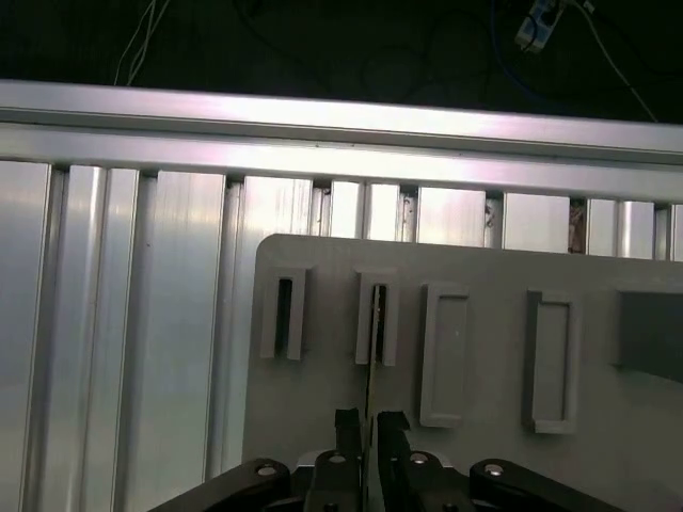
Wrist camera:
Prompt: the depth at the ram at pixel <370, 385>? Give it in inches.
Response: 6.5 inches

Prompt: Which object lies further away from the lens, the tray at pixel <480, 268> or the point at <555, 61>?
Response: the point at <555, 61>

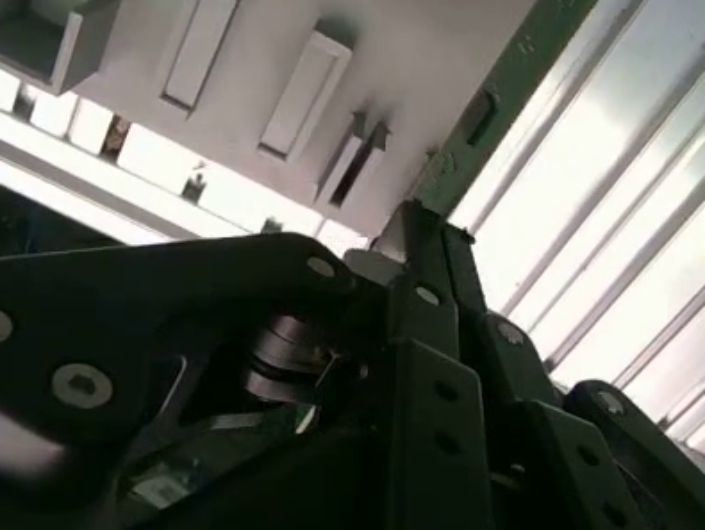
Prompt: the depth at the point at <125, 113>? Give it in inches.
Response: 12.0 inches

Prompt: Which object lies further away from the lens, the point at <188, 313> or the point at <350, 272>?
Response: the point at <350, 272>

